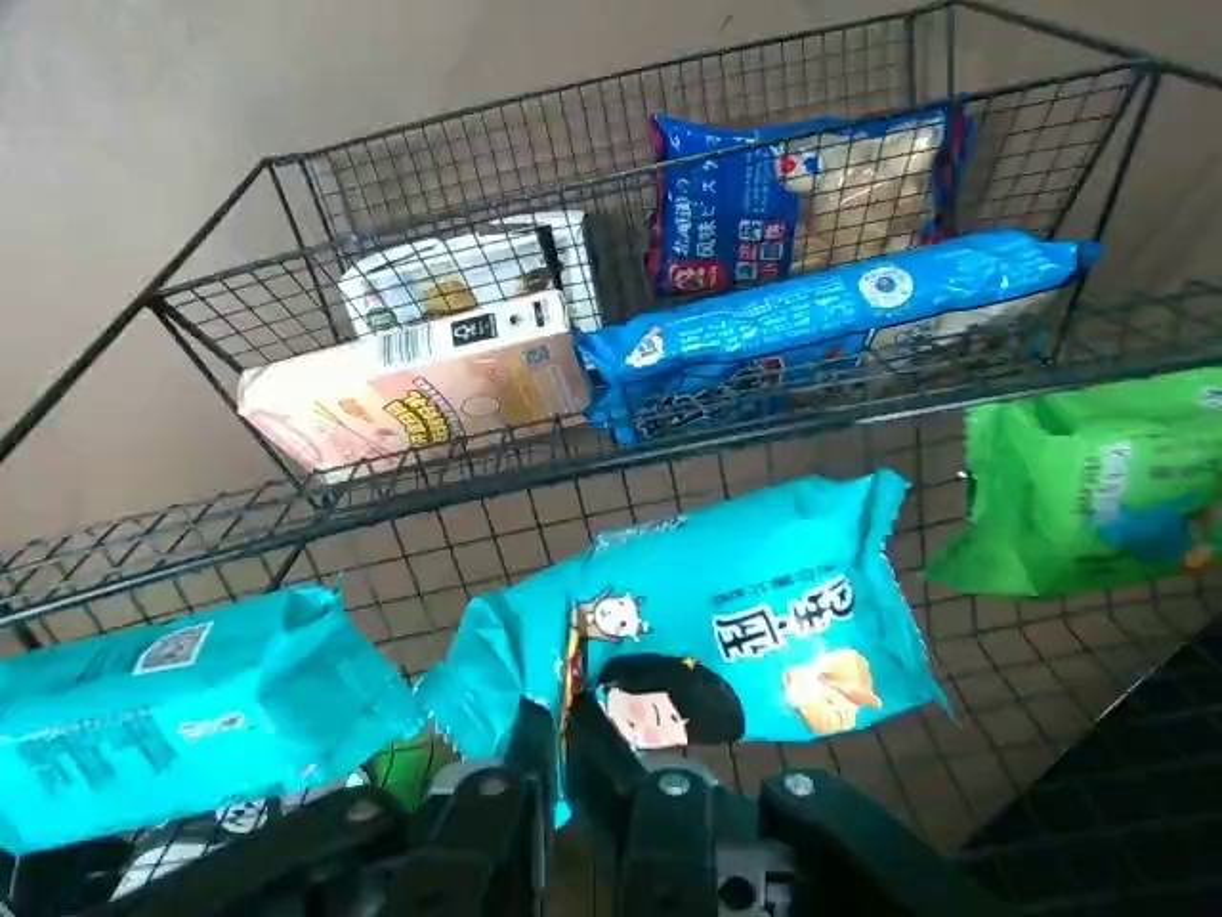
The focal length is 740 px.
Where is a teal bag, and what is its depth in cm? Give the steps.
Position in the image: (256, 698)
Edge pixels: (171, 623), (216, 807)
Size in the image = sqrt((216 - 171)^2 + (807 - 623)^2) = 189 px
Real size ≈ 4.8 cm
Depth = focal length * real size / size in the image = 740 * 4.8 / 189 = 18.8 cm
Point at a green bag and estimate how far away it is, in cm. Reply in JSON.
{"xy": [1096, 495], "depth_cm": 15.3}
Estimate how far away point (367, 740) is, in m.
0.20
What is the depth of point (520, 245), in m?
0.45
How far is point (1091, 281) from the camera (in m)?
0.51
